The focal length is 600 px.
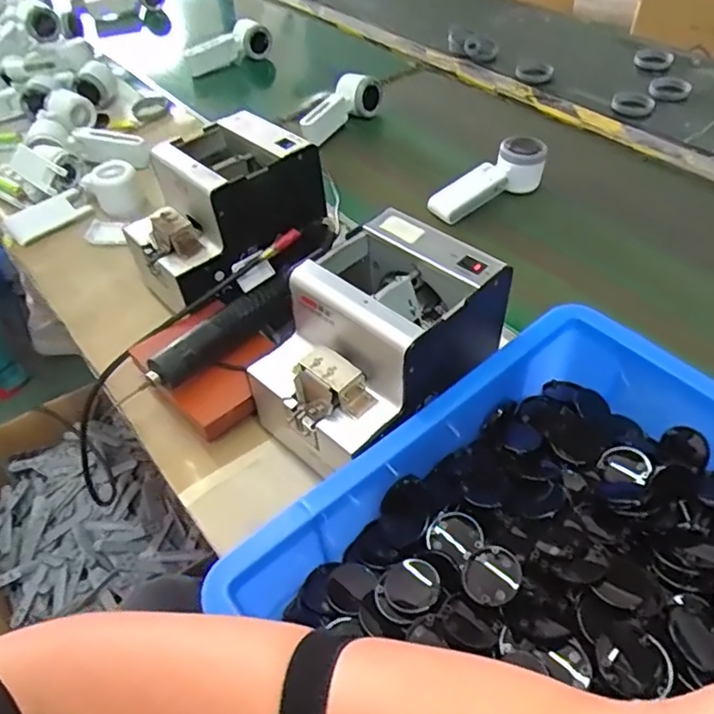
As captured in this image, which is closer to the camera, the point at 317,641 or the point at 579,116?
the point at 317,641

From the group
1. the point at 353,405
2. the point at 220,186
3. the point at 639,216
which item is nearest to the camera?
the point at 353,405

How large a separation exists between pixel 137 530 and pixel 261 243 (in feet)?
1.74

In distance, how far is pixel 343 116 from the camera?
0.91 meters

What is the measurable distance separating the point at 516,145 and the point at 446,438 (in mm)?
463

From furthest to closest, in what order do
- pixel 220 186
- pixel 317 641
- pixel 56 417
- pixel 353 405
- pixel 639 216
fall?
pixel 56 417, pixel 639 216, pixel 220 186, pixel 353 405, pixel 317 641

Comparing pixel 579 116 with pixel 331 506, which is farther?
pixel 579 116

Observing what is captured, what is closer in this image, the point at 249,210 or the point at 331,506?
the point at 331,506

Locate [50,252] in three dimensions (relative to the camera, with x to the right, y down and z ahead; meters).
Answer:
(-0.384, -0.131, 0.749)

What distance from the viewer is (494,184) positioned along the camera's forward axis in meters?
0.75

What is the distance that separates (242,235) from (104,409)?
0.57m

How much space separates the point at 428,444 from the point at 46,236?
0.59 m

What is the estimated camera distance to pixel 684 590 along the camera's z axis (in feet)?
1.26

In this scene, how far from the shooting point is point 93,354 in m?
0.62

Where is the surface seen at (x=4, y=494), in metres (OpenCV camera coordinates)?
(-0.526, 0.205, 0.895)

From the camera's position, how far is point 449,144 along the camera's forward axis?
88.6 centimetres

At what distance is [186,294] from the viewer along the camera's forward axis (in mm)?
581

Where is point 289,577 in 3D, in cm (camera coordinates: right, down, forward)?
(-4.7, 15.2, 41.3)

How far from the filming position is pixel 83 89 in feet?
3.01

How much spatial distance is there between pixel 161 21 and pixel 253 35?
34.9 centimetres

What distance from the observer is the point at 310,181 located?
602 mm

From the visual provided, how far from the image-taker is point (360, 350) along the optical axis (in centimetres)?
48.3

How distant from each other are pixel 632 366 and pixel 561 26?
0.89 metres
